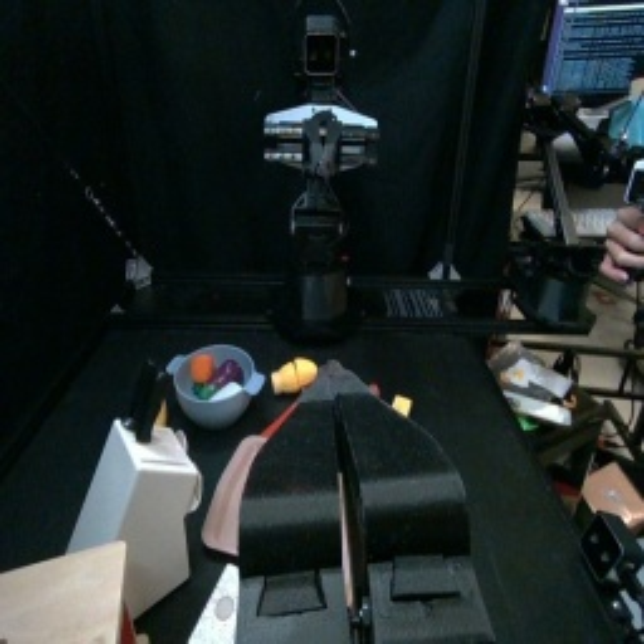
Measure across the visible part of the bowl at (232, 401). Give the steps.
Real size ≈ 12.1 cm
Opposite edges: (182, 405), (250, 357)
Apparent size = √((250 - 182)² + (405 - 357)²) = 83 px
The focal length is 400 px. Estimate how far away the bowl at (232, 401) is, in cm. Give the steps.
Distance = focal length · real size / apparent size = 400 · 12.1 / 83 = 58.3 cm
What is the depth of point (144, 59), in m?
0.846
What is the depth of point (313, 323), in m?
0.767
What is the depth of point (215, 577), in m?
0.422
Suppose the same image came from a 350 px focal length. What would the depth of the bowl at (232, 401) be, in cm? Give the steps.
Distance = focal length · real size / apparent size = 350 · 12.1 / 83 = 51.0 cm
